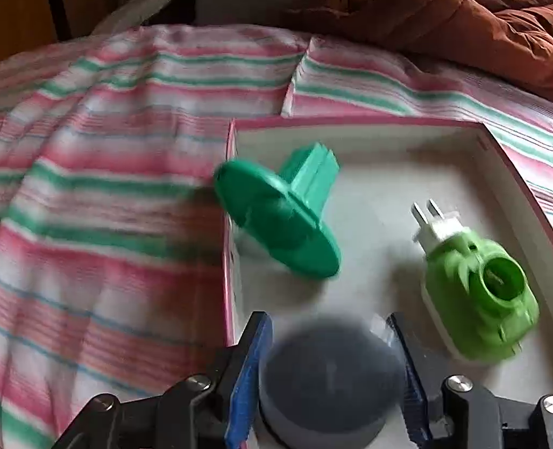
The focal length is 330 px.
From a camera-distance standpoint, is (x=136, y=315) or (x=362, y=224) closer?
(x=136, y=315)

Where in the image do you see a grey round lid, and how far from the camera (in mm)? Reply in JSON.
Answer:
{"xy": [330, 383], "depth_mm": 82}

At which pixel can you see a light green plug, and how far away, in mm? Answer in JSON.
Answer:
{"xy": [481, 292], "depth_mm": 117}

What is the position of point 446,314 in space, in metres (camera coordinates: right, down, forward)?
(0.075, 0.040, 0.129)

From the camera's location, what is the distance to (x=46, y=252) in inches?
7.42

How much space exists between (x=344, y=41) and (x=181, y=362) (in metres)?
0.36

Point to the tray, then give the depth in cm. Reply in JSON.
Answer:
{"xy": [513, 173], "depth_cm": 17.8}

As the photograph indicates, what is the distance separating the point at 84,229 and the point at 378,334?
196mm

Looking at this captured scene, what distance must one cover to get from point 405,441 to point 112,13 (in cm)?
78.6

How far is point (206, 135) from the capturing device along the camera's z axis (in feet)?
0.79

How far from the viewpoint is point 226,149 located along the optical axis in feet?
0.61

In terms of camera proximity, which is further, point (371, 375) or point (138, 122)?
point (138, 122)

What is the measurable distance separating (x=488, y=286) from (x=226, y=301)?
0.388ft

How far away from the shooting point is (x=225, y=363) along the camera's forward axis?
0.09 m

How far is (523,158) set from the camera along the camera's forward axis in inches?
9.14

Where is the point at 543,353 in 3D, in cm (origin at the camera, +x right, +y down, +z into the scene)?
(14.8, 7.4, 13.2)

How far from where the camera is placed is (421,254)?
174 millimetres

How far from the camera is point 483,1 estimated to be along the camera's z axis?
413 millimetres

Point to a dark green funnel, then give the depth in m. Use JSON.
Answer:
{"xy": [282, 216], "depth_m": 0.146}

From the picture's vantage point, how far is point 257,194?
143 millimetres
